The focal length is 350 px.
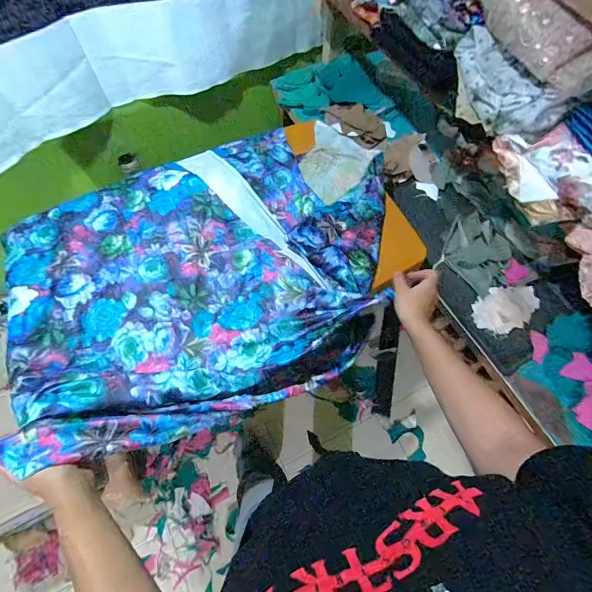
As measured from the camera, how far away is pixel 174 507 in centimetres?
114.0

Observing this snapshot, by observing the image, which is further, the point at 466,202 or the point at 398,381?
the point at 398,381

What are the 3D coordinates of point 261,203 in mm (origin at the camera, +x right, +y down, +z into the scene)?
(-70, -191, 726)

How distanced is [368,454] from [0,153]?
1410 mm

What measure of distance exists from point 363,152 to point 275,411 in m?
0.915

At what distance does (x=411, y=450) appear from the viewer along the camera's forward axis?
1.234m

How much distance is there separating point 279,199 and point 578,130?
1.690 ft

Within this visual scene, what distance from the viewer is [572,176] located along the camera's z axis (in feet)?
1.775

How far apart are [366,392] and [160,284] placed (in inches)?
36.04

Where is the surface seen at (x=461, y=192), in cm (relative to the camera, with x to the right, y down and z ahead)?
(43.1, -26.9, 91.4)

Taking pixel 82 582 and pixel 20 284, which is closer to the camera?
pixel 82 582

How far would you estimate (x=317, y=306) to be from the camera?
2.109 ft

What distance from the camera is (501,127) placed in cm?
58.9

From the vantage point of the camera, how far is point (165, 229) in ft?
2.352

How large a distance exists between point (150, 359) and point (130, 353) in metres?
0.039

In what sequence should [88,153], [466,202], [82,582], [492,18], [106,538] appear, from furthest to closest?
[88,153] > [466,202] > [492,18] > [106,538] > [82,582]

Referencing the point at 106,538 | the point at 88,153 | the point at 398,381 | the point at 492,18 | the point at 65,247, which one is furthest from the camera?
the point at 398,381

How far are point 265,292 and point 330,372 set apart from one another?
0.190 meters

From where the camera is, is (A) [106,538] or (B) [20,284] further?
(B) [20,284]

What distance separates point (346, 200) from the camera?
77.9 centimetres

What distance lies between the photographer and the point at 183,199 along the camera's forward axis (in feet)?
2.412

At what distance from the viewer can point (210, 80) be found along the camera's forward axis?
0.993 metres

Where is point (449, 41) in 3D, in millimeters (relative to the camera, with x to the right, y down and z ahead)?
(276, -456, 628)
